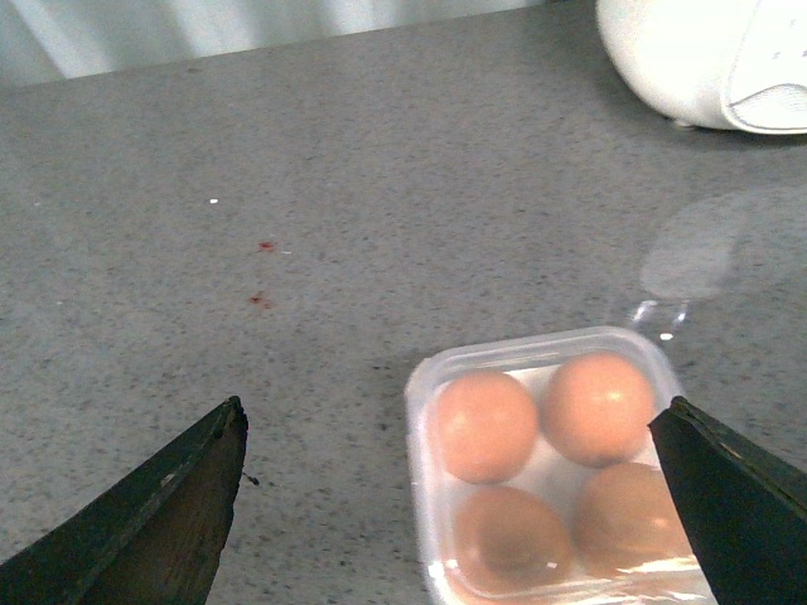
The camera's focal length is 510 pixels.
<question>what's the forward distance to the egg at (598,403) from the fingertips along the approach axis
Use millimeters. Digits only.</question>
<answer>60</answer>
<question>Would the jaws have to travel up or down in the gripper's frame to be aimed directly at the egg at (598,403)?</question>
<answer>down</answer>
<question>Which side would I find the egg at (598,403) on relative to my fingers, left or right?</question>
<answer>right</answer>
